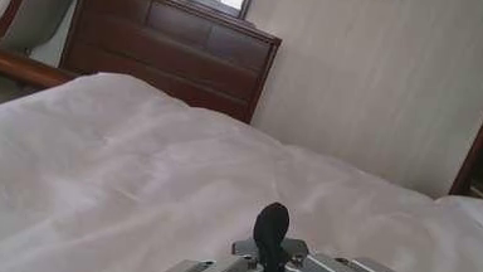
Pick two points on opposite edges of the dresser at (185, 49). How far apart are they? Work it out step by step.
Actual size ≈ 114.2 cm
Endpoints: (73, 17), (267, 73)
Apparent size = √((267 − 73)² + (73 − 17)²) = 202 px
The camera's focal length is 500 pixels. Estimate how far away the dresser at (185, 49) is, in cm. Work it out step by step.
Distance from the camera = focal length × actual size / apparent size = 500 × 114.2 / 202 = 282.7 cm
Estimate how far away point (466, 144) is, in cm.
348.1
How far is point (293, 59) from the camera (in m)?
3.336
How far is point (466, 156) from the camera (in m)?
3.485
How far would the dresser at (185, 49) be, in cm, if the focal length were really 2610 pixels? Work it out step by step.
Distance from the camera = focal length × actual size / apparent size = 2610 × 114.2 / 202 = 1475.6 cm
